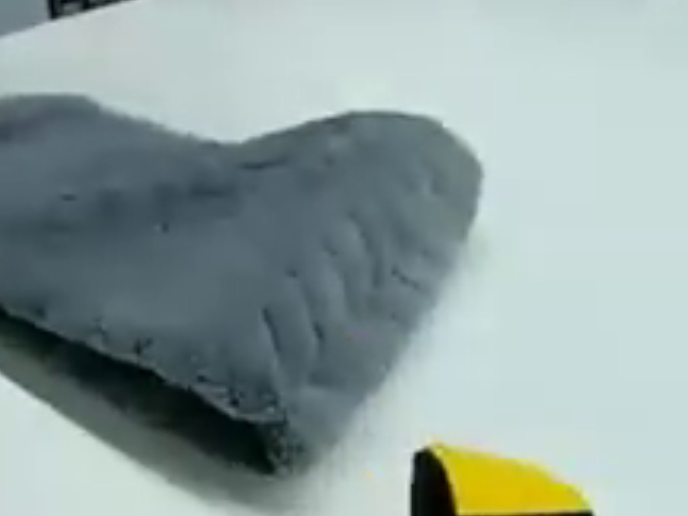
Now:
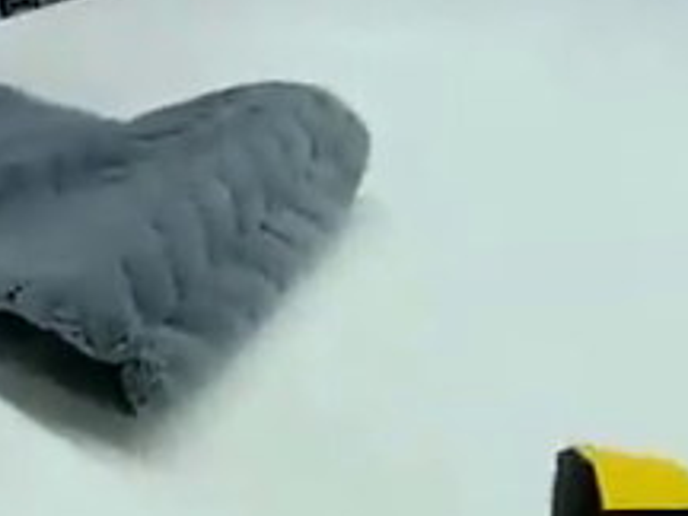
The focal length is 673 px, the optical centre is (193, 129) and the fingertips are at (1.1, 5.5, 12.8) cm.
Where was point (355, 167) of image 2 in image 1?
[469, 203]
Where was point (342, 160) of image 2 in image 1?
[457, 197]
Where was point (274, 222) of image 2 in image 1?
[406, 268]
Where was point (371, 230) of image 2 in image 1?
[481, 264]
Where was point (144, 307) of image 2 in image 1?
[288, 364]
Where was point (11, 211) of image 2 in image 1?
[118, 247]
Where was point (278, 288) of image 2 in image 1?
[406, 334]
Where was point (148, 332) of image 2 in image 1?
[292, 392]
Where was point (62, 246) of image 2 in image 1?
[188, 294]
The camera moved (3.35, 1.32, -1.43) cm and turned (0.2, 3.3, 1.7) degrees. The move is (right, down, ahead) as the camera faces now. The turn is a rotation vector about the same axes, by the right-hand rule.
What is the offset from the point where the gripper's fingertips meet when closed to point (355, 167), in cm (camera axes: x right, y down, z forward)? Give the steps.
Same point in image 1: (469, 203)
Lens distortion: too large to triangulate
Depth by eye ≈ 29.6 cm
Right of the camera ≈ 7.3 cm
Down from the camera ≈ 1.7 cm
Offset = (right, down, depth) − fingertips = (7.3, 1.7, 29.6) − (1.1, 5.5, 12.8) = (6.2, -3.8, 16.8) cm
If I closed now, would that point be between the fingertips? no
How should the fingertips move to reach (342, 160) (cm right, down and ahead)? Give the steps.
Same point in image 1: (457, 197)
Lens distortion: too large to triangulate
Depth by eye ≈ 29.0 cm
Right of the camera = (x − centre x) × depth ÷ focal length = (342 − 193) × 29.0 ÷ 673 = 6.4 cm
Down from the camera = (y − centre y) × depth ÷ focal length = (160 − 129) × 29.0 ÷ 673 = 1.3 cm
Offset = (right, down, depth) − fingertips = (6.4, 1.3, 29.0) − (1.1, 5.5, 12.8) = (5.3, -4.2, 16.2) cm
If I closed now, would that point be between the fingertips? no
